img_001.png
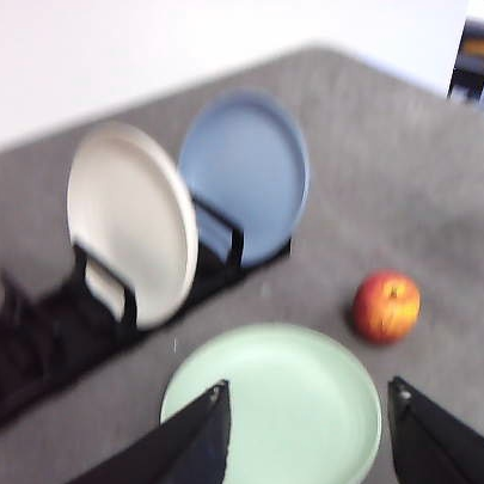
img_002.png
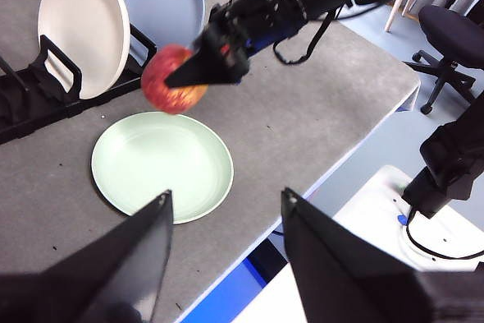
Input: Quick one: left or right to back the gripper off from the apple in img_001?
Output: left
